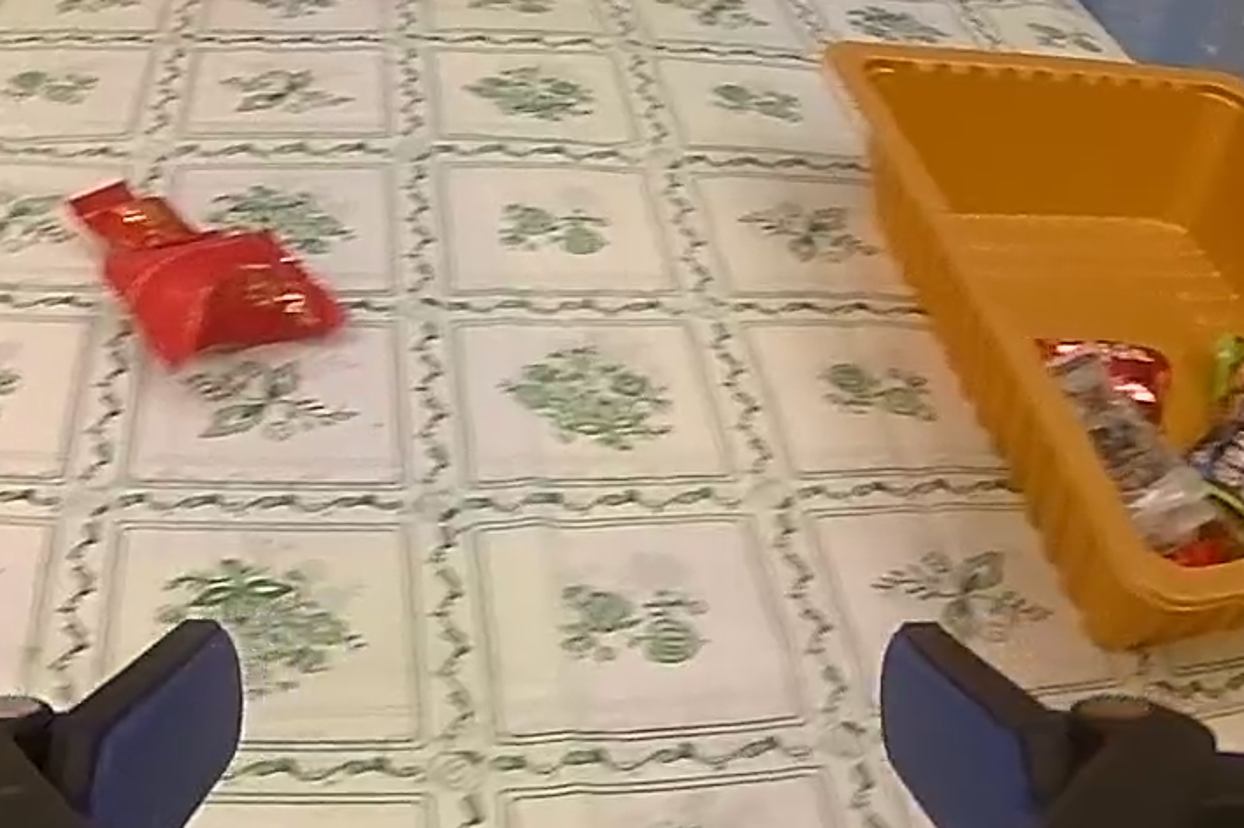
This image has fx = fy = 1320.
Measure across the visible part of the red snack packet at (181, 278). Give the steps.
True size ≈ 5.0 cm
Endpoints: (126, 313), (258, 230)
Size in pixels = √((258 − 126)² + (313 − 230)²) = 156 px
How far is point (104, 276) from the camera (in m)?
0.396
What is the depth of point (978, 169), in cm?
50.8
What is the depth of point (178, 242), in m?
0.423
